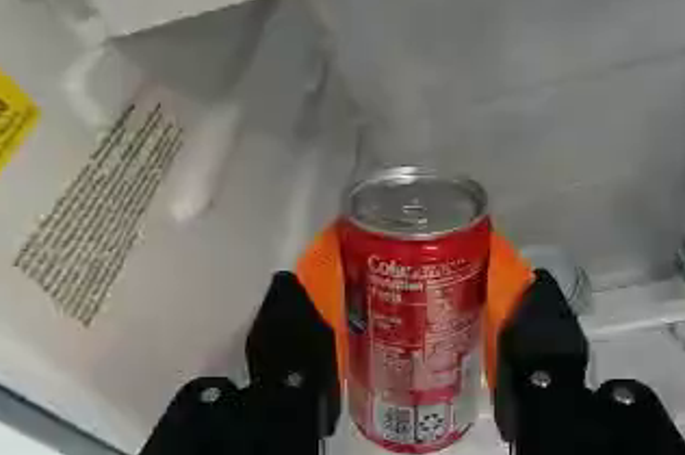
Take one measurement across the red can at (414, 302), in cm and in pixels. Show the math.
True span ≈ 11.0 cm
Endpoints: (414, 167), (414, 453)
Span in pixels = 453 − 167 = 286 px
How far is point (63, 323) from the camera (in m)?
0.147
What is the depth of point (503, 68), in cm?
48.9
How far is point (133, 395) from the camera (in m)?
0.166
